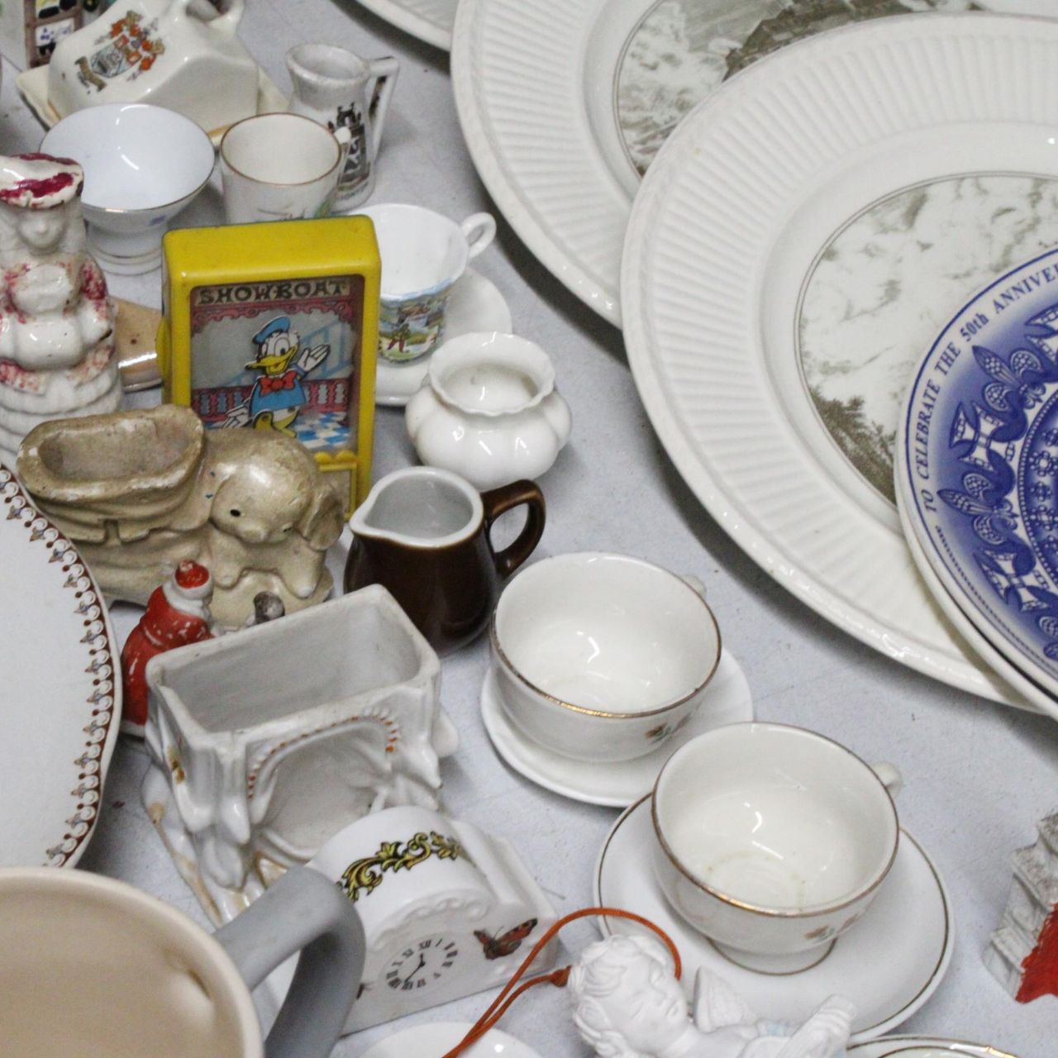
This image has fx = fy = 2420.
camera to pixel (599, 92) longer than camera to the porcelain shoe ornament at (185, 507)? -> yep
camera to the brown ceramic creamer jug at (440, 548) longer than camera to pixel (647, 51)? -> nope
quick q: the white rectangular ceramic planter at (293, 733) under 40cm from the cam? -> nope
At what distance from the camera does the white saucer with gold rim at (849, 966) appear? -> approximately 65.7cm
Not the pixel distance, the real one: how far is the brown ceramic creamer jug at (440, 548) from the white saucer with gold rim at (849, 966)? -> approximately 16.3cm
